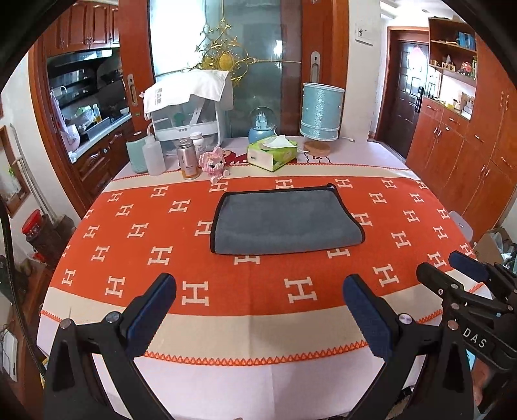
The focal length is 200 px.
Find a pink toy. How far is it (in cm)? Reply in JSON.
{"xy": [210, 161], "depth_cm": 49.8}
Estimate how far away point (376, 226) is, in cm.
40.2
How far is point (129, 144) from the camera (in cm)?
53.1
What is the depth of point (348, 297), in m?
0.10
